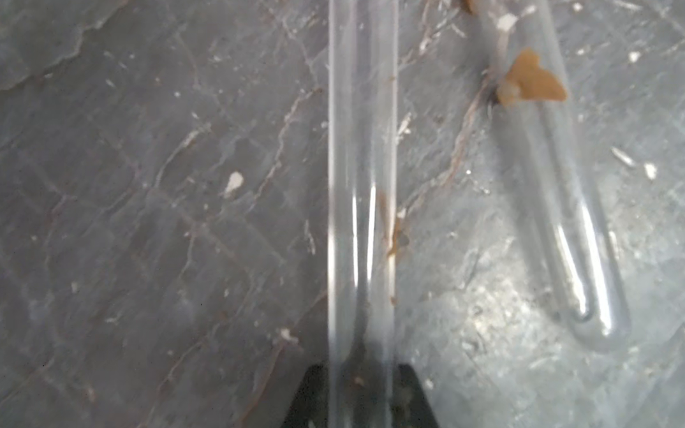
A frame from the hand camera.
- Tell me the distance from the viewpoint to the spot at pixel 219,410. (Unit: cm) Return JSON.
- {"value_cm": 10.4}
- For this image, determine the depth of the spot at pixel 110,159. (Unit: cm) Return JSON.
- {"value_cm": 9.6}
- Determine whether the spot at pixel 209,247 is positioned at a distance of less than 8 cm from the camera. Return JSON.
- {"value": false}
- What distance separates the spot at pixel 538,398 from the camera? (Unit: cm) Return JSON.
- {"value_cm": 10.4}
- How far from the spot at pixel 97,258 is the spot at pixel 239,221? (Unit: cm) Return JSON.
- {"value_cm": 3.2}
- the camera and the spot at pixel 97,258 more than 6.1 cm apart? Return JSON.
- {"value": true}
